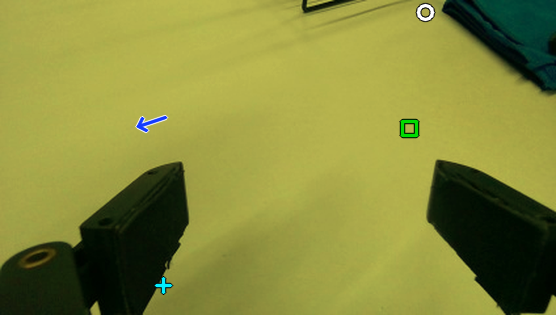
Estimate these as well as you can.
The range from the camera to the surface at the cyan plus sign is 11.8 cm.
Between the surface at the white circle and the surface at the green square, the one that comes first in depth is the surface at the green square.
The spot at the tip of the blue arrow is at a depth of 16.7 cm.
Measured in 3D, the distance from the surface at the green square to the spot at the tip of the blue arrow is 17.3 cm.
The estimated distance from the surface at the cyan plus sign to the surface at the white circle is 34.7 cm.
